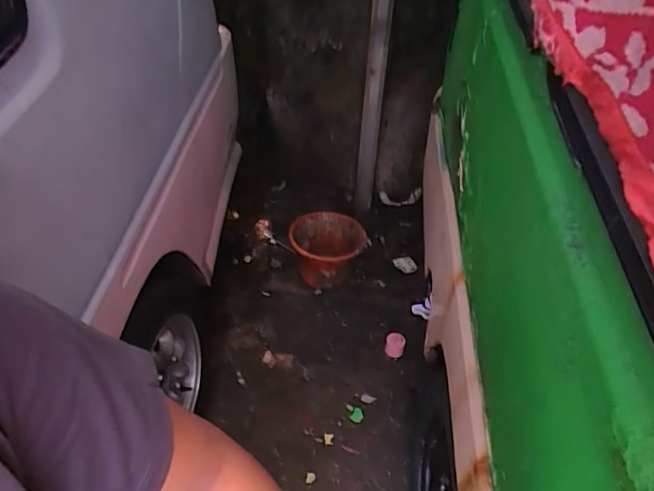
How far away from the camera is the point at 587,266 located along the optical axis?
40.9cm

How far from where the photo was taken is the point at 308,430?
1385mm

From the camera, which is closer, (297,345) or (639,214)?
(639,214)

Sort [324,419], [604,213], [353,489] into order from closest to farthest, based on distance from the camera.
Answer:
[604,213] → [353,489] → [324,419]

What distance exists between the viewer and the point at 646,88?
0.365m

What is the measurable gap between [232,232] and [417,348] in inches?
31.62

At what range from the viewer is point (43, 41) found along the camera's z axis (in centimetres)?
72.5

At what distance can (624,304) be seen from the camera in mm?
361

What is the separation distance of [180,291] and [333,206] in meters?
0.878

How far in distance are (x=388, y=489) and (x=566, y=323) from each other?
100.8cm

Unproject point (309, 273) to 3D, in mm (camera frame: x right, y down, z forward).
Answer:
(-59, 96, 1657)

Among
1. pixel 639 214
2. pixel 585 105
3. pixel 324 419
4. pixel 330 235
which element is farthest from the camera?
pixel 330 235

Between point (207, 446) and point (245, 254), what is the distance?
145.0 centimetres

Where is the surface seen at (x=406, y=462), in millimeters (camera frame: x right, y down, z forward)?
(214, 587, 1310)

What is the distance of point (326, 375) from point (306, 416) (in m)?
0.137

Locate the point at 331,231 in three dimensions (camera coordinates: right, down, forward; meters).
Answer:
(0.017, -0.052, 1.760)

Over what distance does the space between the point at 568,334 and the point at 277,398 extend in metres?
1.148

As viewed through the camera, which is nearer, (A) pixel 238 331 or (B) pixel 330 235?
(A) pixel 238 331

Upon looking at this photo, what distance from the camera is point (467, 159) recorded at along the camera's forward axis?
78.1 centimetres

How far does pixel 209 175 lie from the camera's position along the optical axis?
1.312 m

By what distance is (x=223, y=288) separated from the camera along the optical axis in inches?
67.72

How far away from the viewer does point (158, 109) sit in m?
1.313
